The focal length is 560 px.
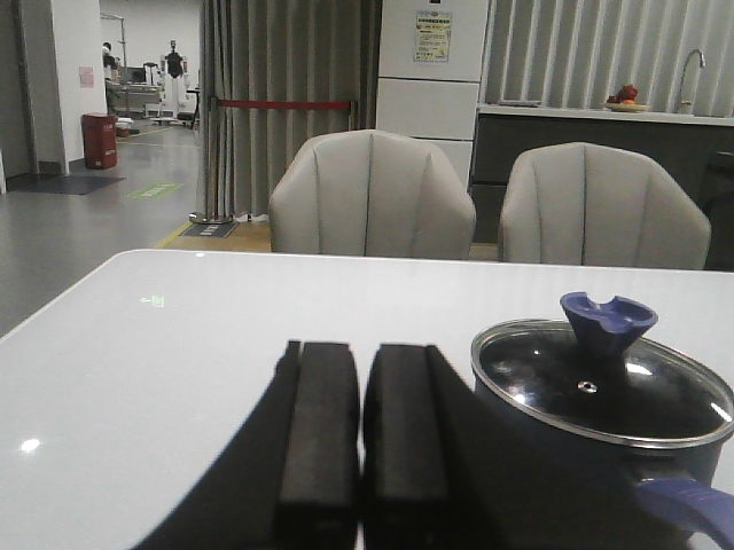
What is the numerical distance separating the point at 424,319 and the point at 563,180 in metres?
0.84

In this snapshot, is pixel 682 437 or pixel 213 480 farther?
pixel 682 437

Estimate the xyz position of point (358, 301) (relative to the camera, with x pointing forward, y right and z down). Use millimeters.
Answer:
(737, -13, 69)

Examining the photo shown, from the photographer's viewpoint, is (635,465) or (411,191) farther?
(411,191)

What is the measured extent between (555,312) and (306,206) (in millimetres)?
738

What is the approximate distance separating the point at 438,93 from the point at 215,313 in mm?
2736

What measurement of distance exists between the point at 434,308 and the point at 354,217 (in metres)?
0.71

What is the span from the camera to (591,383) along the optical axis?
0.36m

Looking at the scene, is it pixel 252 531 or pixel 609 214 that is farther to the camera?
pixel 609 214

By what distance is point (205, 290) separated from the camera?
0.75 metres

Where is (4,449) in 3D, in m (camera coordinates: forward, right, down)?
(0.416, -0.268, 0.147)

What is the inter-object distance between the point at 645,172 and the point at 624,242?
0.574 feet

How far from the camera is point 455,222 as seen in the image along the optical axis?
51.76 inches

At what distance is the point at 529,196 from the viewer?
4.375 feet

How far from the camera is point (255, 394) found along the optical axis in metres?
0.51

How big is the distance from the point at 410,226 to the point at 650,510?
1109 mm

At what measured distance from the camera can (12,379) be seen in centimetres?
51.1

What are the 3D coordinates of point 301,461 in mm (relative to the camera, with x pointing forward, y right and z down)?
(81, -10, 30)

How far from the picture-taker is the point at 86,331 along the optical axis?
61.3 centimetres

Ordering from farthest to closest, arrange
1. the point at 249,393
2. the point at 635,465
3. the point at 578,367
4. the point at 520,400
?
the point at 249,393 > the point at 578,367 > the point at 520,400 > the point at 635,465

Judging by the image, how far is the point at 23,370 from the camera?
0.53 metres

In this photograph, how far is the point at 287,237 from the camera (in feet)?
4.28

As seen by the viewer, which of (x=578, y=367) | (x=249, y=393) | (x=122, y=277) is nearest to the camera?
(x=578, y=367)
